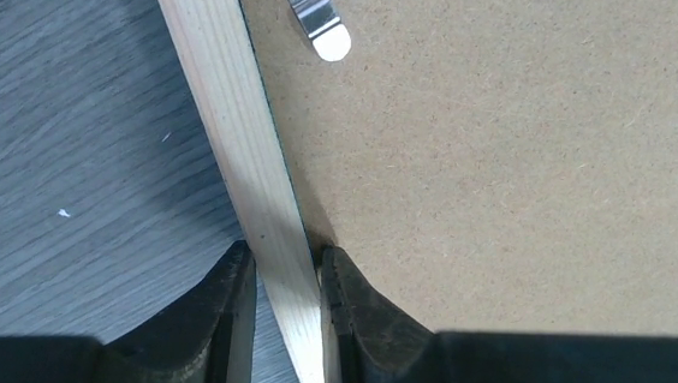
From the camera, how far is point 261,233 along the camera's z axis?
0.138m

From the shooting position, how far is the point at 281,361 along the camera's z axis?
187 mm

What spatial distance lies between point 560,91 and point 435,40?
0.039 metres

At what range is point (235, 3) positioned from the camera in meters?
0.107

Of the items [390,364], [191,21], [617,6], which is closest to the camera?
[390,364]

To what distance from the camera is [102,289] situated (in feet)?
0.495

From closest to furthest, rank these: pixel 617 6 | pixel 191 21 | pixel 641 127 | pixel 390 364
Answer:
pixel 390 364 → pixel 191 21 → pixel 617 6 → pixel 641 127

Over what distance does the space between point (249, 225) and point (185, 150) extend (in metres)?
0.026

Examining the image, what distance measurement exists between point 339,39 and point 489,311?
111 mm

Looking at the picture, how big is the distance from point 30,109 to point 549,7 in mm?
126

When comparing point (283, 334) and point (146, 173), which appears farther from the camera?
point (283, 334)

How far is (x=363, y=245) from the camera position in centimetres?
15.6

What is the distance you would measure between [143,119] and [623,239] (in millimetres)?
153

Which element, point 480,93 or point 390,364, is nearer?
point 390,364

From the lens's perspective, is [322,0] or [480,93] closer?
[322,0]

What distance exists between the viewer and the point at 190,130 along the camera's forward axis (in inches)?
5.12

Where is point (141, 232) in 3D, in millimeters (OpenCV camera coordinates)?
(-56, 12, 143)

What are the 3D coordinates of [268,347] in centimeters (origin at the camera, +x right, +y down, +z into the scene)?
(-2.5, 5.5, 18.1)

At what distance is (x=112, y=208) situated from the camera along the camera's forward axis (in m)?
0.137

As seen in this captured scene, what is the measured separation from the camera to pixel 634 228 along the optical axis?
174 mm

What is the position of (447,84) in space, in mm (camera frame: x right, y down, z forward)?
(27, -27, 132)

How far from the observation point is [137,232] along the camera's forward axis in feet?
0.468
